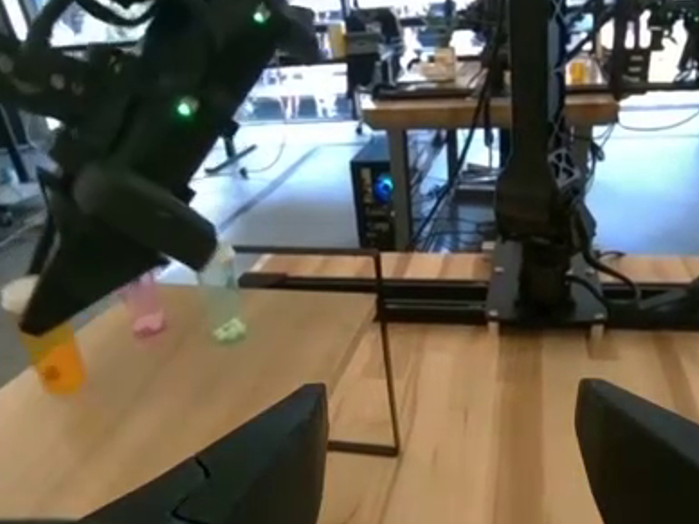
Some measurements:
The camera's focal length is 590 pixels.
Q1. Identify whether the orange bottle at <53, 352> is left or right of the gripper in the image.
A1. Left, I think.

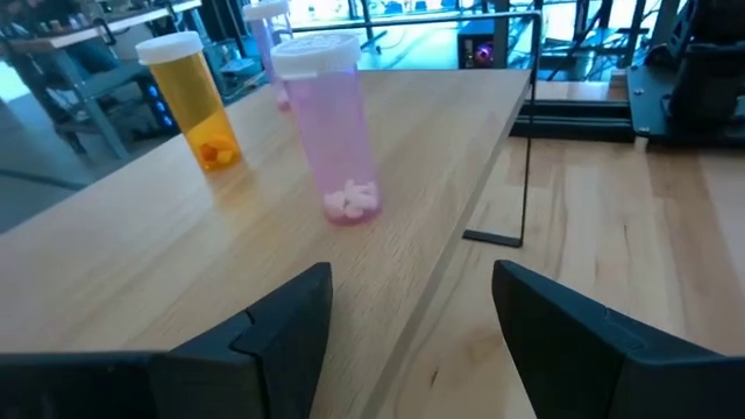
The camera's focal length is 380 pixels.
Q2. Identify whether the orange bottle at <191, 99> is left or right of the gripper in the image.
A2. Left, I think.

